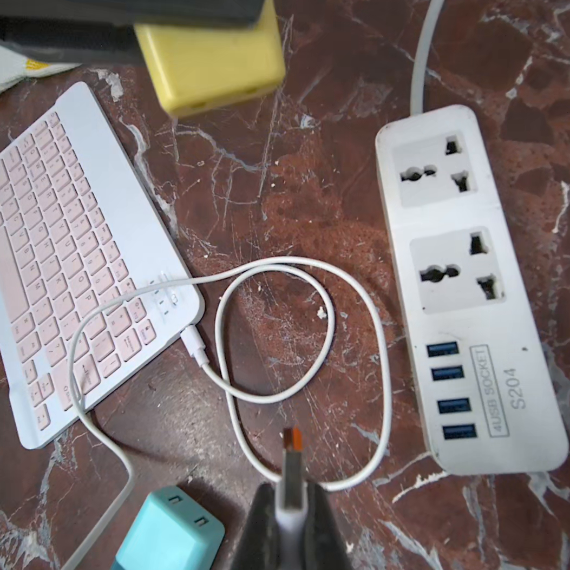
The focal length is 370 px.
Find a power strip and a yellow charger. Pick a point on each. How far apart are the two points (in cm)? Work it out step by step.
Power strip: pixel (492, 421), depth: about 14.4 cm
Yellow charger: pixel (210, 67), depth: about 9.2 cm
Difference in the image plane: about 14.2 cm
Depth difference = 14.4 - 9.2 = 5.2 cm
Distance = sqrt(difference in the image plane^2 + depth difference^2) = sqrt(14.2^2 + 5.2^2) = 15.1 cm
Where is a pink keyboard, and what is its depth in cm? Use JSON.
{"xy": [59, 214], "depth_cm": 28.4}
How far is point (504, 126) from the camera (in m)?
0.204
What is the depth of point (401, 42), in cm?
23.9
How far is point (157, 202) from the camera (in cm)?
26.4
